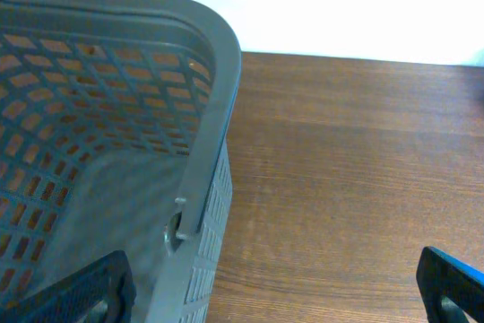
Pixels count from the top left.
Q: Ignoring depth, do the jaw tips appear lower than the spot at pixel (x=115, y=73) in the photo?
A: Yes.
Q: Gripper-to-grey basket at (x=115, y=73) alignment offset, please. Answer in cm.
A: 16.5 cm left and 2.4 cm up.
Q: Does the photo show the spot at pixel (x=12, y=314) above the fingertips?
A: No.
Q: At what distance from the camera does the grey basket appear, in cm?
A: That's 29.6 cm.
